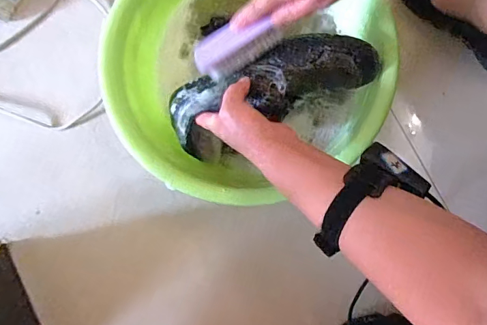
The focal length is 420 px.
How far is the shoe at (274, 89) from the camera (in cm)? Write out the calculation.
Opposite edges: (178, 142), (371, 44)
Actual size across the view ~ 25.7 cm
Size in the image = sqrt((371 - 178)**2 + (142 - 44)**2) = 216 px
Distance = focal length * actual size / size in the image = 420 * 25.7 / 216 = 50.0 cm
